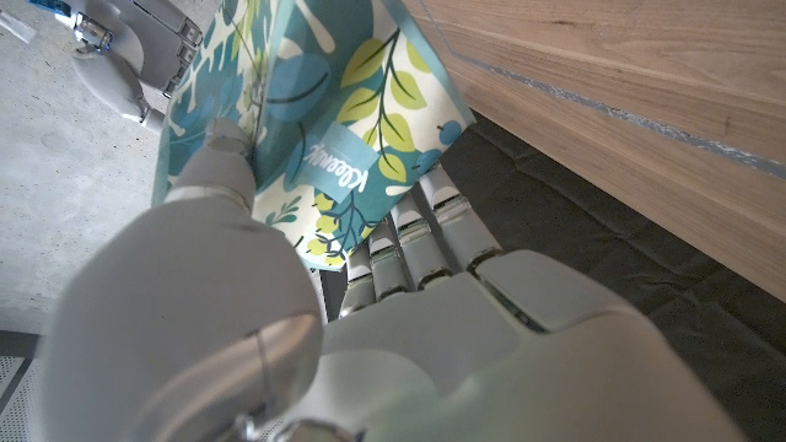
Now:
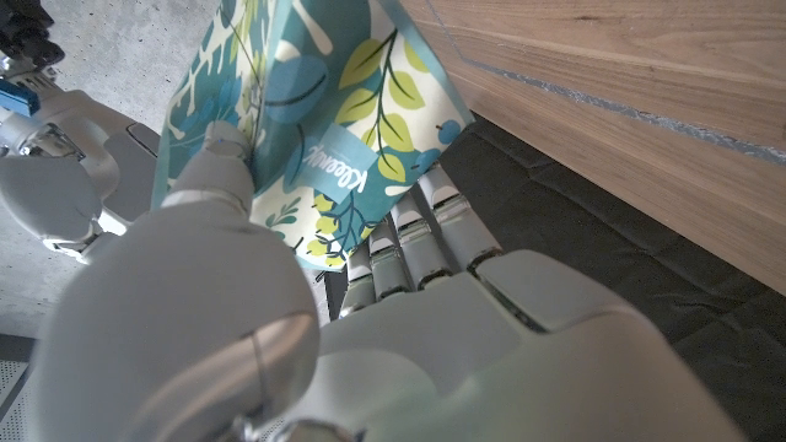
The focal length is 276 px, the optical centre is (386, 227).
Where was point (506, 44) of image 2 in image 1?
[492, 42]
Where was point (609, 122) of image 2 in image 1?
[586, 116]
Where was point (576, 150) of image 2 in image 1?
[558, 142]
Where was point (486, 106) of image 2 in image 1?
[475, 98]
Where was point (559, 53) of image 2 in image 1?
[540, 52]
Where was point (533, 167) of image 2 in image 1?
[519, 158]
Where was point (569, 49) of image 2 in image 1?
[549, 49]
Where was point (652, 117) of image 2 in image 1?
[622, 113]
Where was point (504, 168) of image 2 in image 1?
[492, 159]
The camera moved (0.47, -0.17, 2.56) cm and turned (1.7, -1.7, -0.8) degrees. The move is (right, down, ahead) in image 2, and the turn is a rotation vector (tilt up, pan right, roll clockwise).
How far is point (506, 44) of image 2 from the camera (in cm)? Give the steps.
Match in image 1: (492, 42)
Lens distortion: small, but non-square pixels can throw off triangulation
Depth by eye ≈ 43.2 cm
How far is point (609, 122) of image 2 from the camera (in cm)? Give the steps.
Match in image 1: (586, 116)
Lens distortion: small, but non-square pixels can throw off triangulation
Depth by eye ≈ 36.9 cm
